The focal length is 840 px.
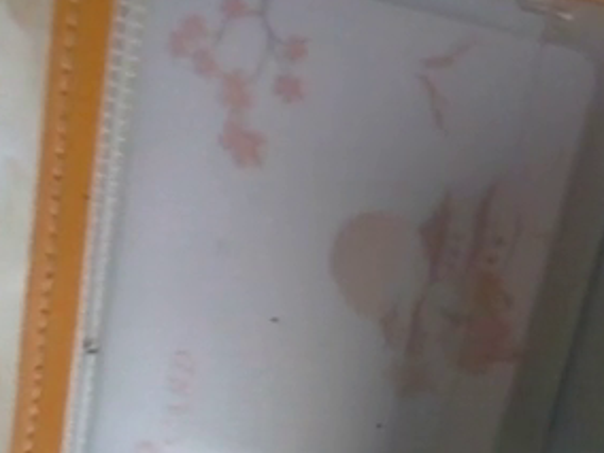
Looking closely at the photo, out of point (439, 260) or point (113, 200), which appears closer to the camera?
point (439, 260)

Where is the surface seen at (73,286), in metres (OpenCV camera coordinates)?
(-0.032, 0.008, 0.128)

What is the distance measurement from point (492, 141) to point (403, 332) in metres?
0.03

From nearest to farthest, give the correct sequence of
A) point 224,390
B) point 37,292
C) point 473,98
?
point 473,98 < point 224,390 < point 37,292

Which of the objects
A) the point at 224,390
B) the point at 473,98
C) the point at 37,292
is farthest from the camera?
the point at 37,292

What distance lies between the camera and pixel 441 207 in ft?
0.30

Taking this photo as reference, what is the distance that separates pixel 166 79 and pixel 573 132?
5.1 centimetres

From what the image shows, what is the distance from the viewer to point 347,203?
0.316 ft

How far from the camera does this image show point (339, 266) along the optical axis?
3.89 inches

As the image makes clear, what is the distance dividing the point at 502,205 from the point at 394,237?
0.01 metres

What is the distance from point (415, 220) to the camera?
94 mm

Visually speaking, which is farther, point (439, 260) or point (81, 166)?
point (81, 166)

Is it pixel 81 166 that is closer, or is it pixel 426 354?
pixel 426 354

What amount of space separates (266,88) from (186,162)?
0.61 inches

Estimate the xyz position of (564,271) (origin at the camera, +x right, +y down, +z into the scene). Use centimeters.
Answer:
(3.0, 0.5, 9.2)

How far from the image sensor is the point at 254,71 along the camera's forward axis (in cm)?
10.0

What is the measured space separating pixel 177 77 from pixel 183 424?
0.151 feet

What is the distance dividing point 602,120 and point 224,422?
62 millimetres

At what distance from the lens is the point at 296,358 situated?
0.10 metres

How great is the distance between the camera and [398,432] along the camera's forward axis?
10.3cm

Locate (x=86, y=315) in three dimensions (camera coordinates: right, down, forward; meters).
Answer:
(-0.030, 0.013, 0.126)

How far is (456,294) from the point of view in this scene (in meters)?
0.10

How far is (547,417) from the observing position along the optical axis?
0.320 feet
